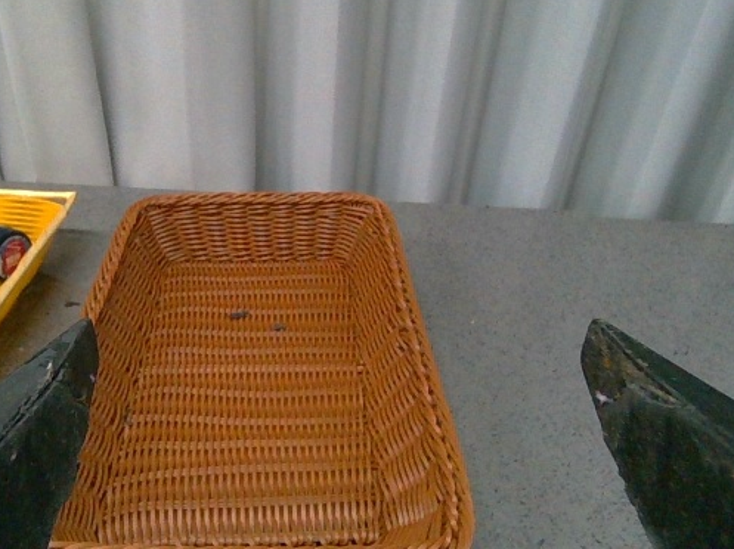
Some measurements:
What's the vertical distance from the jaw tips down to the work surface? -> The tips are 27.7cm up.
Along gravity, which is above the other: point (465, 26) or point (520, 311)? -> Point (465, 26) is higher.
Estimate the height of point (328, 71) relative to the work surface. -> Its height is 15.5cm.
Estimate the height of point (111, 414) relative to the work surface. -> Its height is 2.5cm.
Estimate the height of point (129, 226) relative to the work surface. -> It's 6.6cm up.
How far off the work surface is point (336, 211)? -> It's 5.8cm up.
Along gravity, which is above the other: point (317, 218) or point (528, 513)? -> Point (317, 218) is higher.
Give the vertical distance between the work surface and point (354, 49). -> It's 17.6cm up.
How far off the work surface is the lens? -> The camera is at 34.6cm.
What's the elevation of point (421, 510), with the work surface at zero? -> It's 3.5cm up.
